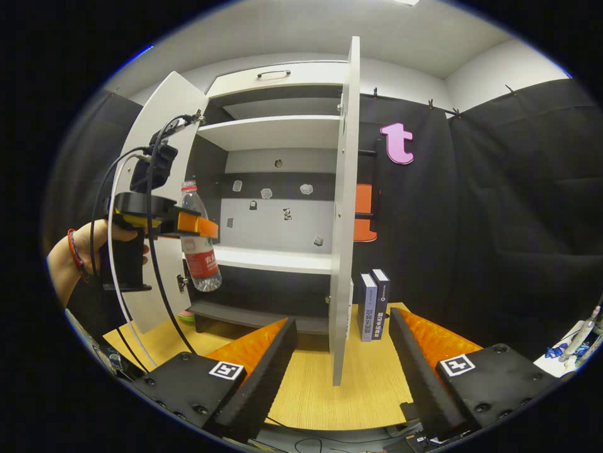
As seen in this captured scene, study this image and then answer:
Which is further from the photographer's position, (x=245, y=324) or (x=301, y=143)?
(x=301, y=143)

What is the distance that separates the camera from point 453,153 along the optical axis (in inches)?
31.57

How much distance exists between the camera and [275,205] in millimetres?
779

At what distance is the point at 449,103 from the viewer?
1.049 metres

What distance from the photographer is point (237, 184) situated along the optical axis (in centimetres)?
79.1

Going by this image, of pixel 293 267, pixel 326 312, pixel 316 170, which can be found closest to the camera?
pixel 293 267

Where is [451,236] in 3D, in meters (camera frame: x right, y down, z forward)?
(0.757, 0.057, 0.807)

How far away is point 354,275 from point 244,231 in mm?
536

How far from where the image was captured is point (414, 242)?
33.07 inches

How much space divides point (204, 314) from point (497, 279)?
1.188 meters

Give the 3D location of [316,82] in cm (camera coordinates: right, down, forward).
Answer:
(1.7, -46.2, 43.0)

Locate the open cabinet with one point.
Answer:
(274, 189)

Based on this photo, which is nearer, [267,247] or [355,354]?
[355,354]

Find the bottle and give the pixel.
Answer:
(199, 245)

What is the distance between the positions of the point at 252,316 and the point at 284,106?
2.719 ft

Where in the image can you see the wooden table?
(337, 396)

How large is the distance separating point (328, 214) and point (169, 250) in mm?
571

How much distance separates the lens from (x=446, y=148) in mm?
808

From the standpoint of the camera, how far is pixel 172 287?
1.534ft

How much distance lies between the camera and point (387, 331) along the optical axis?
612mm
